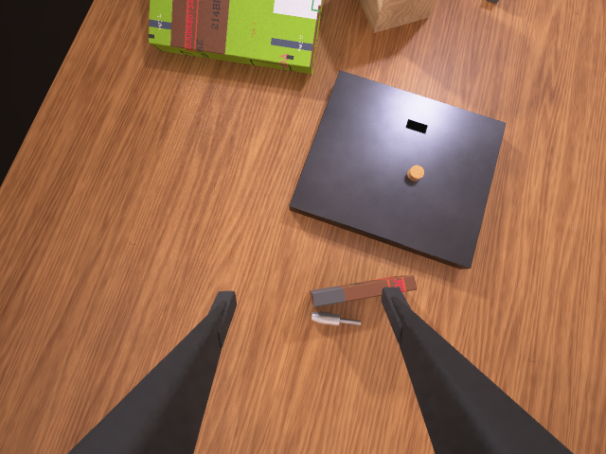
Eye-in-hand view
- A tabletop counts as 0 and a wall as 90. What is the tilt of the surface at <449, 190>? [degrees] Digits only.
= 0
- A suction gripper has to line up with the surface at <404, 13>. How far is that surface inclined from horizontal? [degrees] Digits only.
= 90
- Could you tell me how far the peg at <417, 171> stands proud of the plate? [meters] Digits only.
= 0.006
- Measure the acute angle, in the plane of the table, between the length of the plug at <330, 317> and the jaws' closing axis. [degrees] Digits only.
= 9
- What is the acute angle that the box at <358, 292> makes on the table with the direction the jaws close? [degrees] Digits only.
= 8
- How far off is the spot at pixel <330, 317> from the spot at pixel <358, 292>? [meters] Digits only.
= 0.041
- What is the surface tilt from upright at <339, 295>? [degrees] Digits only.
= 90
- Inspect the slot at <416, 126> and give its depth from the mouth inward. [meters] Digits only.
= 0.010
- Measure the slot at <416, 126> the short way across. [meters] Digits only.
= 0.009
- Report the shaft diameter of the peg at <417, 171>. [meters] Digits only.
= 0.012
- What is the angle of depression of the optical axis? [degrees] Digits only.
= 80
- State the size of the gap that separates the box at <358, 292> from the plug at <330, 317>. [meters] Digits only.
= 0.007
